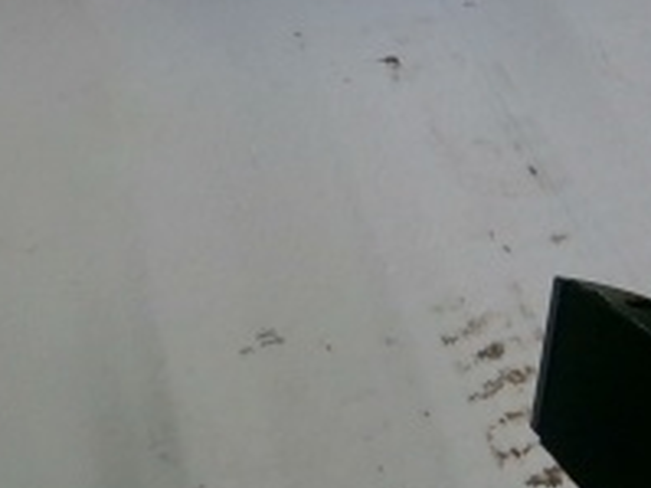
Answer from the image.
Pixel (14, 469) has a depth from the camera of 21 cm.
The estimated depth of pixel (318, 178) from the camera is 29 cm.
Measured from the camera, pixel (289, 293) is 26 cm away.
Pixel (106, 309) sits 24 cm from the camera.
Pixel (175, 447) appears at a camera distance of 22 cm.
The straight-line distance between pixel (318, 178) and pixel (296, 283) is 5 cm.
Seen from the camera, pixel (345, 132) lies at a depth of 30 cm.
